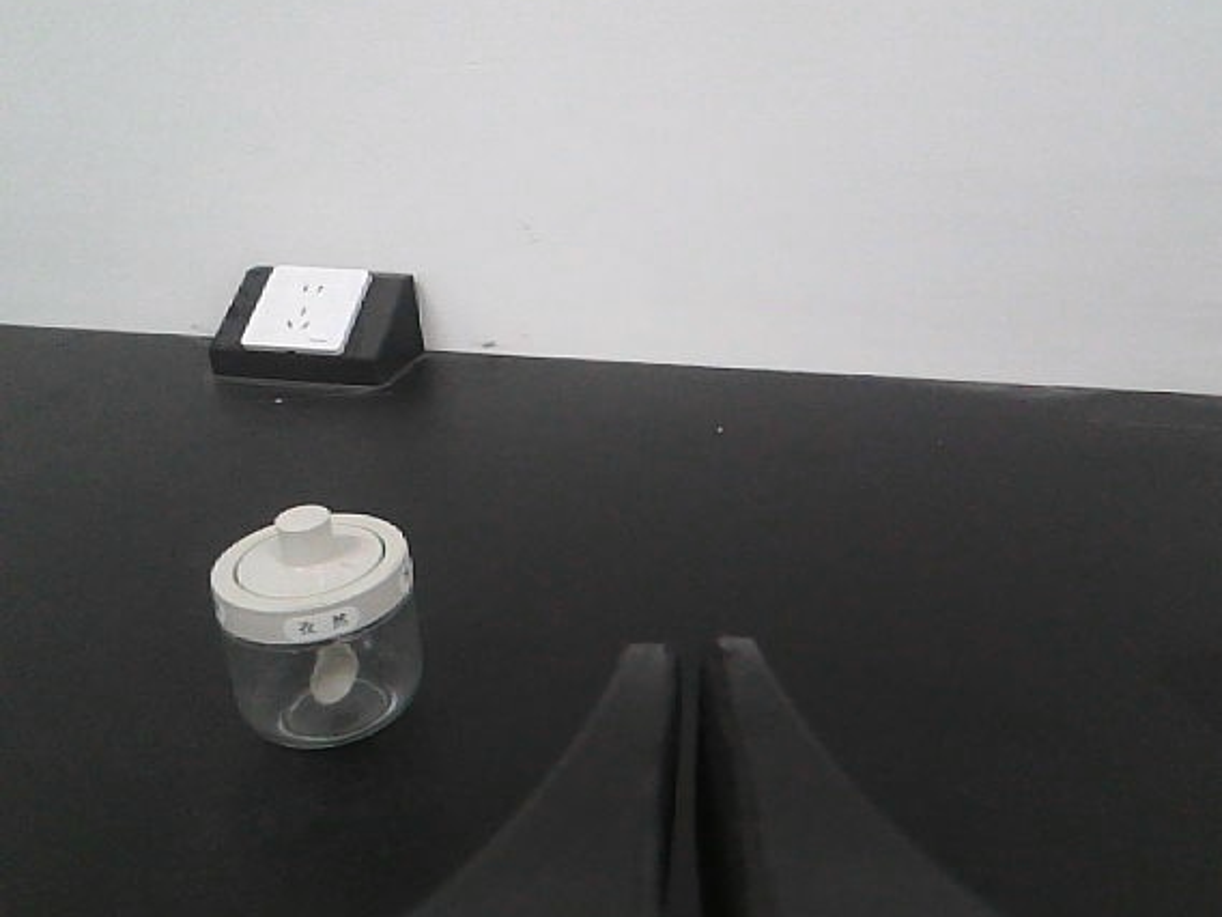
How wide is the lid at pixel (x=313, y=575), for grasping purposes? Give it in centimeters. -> Approx. 8.0 centimeters.
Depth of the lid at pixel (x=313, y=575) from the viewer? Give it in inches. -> Approx. 17.3 inches.
